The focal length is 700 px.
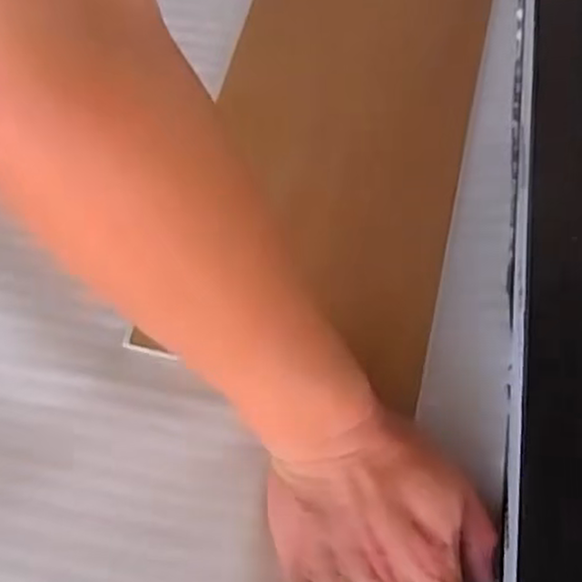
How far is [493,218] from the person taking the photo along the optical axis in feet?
1.544

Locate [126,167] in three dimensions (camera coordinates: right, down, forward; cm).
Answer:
(-5.2, -3.9, 22.2)

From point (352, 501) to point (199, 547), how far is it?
97mm

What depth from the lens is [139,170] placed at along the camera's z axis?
227 mm

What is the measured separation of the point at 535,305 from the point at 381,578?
0.178 meters

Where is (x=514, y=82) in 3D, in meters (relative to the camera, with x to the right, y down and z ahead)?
(0.164, -0.152, 0.529)

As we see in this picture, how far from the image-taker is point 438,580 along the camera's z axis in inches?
13.61

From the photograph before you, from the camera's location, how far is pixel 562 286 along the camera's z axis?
41.2 centimetres

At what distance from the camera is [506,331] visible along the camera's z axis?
42.4 cm

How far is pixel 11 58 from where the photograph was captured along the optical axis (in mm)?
191

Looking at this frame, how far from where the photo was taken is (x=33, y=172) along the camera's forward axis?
216 millimetres

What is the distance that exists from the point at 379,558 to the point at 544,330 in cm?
15.9

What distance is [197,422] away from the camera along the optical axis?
1.375 ft

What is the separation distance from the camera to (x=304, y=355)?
31.6 centimetres

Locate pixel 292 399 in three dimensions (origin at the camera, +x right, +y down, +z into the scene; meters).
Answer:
(0.001, 0.051, 0.324)
